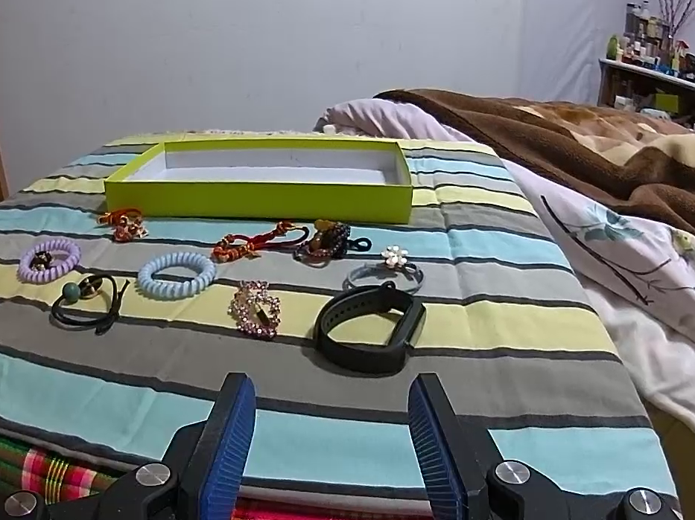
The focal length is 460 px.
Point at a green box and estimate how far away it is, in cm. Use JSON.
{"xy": [341, 190], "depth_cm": 37.0}
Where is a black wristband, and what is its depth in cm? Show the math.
Pixel: (362, 300)
Endpoints: (323, 308), (410, 342)
Apparent size = √((410 - 323)² + (342 - 308)²) = 93 px
Real size ≈ 5.2 cm
Distance = focal length · real size / apparent size = 460 · 5.2 / 93 = 25.7 cm
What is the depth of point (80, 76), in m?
1.204
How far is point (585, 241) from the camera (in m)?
0.503
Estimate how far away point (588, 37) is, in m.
1.888
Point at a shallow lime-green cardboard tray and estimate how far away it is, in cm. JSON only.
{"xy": [159, 197], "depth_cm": 38.1}
